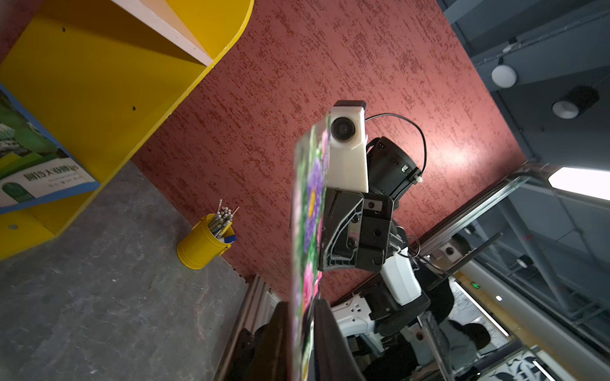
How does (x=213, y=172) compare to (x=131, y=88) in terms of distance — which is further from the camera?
(x=213, y=172)

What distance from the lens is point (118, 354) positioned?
1.139 feet

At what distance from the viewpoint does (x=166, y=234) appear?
576mm

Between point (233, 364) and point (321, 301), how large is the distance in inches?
21.15

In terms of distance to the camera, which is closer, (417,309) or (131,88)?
(131,88)

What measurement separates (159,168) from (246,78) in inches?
15.52

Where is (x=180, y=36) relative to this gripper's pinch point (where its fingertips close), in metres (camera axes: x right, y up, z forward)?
(-0.129, 0.202, 0.131)

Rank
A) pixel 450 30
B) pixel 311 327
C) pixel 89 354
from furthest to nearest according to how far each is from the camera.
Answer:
pixel 450 30
pixel 89 354
pixel 311 327

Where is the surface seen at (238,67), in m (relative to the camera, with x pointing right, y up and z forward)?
(-0.187, 0.336, 0.629)

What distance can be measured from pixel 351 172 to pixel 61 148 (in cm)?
43.3

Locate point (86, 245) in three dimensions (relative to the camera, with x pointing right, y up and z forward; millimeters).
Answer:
(-413, -100, 408)

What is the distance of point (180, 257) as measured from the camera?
1.836 feet

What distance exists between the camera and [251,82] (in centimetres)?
63.8

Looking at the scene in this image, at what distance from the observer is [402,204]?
0.72 m

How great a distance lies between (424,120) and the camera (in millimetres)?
656

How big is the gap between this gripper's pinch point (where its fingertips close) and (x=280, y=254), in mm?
698

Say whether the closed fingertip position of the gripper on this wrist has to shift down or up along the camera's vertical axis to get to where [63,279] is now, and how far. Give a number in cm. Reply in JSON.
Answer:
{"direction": "down", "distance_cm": 8.8}

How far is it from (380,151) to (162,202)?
63.3 cm

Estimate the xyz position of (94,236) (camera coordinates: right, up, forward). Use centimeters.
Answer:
(-41.7, -8.9, 42.9)

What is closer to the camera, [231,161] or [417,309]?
[417,309]

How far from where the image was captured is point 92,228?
1.427 ft

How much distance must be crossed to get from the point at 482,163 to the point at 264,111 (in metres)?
0.71

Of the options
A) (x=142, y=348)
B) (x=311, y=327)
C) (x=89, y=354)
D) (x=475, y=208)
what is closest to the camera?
(x=311, y=327)

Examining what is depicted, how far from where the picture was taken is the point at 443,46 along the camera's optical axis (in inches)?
23.93

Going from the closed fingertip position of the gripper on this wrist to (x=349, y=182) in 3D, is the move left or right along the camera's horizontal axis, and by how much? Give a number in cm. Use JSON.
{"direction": "right", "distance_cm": 4.7}

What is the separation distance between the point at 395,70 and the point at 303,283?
708 mm

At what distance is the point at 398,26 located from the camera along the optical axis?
23.59 inches
